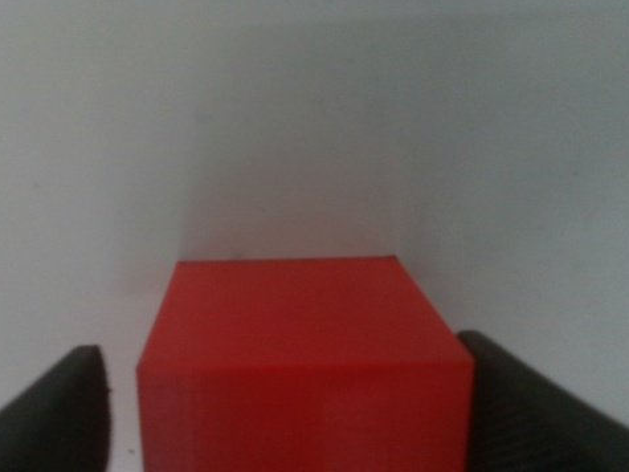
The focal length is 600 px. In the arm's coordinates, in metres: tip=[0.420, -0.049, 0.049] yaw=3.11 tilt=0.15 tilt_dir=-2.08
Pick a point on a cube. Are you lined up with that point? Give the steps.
Cube: pixel (302, 359)
Spot straight below the gripper: (281, 390)
Gap right in the picture ≈ 0.001 m
Gap up in the picture ≈ 0.016 m
Picture right, in the arm's axes = (cos(yaw), sin(yaw)) = (cos(3.11), sin(3.11)) = (-1.000, 0.032)
Picture up, in the arm's axes = (-sin(yaw), cos(yaw)) = (-0.032, -1.000)
Move = gap right * picture right + gap up * picture up = 0.001 * (-1.000, 0.032) + 0.016 * (-0.032, -1.000) = (-0.002, -0.016) m
Goal = tip + move = (0.420, -0.049) + (-0.002, -0.016) = (0.418, -0.065) m
Length of the move = sqrt((-0.002)^2 + (-0.016)^2) = 0.016 m
Lined up (within 0.02 m)? 0.016 < 0.02, so yes
